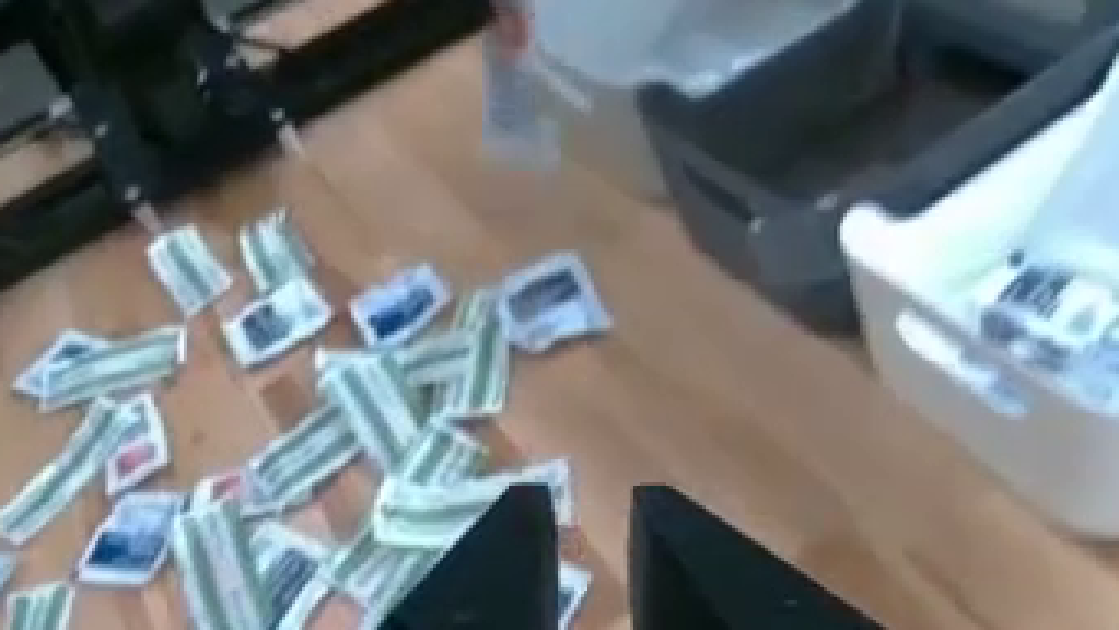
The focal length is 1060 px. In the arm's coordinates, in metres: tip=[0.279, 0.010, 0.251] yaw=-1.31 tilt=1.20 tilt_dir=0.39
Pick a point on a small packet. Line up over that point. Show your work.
Small packet: pixel (552, 310)
Going straight down, the gripper lands: below the image
Offset right in the image ≈ -0.071 m
Offset up in the image ≈ 0.325 m
Image right, in the arm's axes = (cos(yaw), sin(yaw)) = (cos(-1.31), sin(-1.31)) = (0.258, -0.966)
Image up, in the arm's axes = (-sin(yaw), cos(yaw)) = (0.966, 0.258)
Move = offset right × image right + offset up × image up = -0.071 × (0.258, -0.966) + 0.325 × (0.966, 0.258) = (0.296, 0.152) m
Target = tip + move = (0.279, 0.010) + (0.296, 0.152) = (0.575, 0.162) m
Distance to move = √(0.296² + 0.152²) = 0.333 m
Lined up to begin with (within 0.02 m)? 0.333 ≥ 0.02, so no
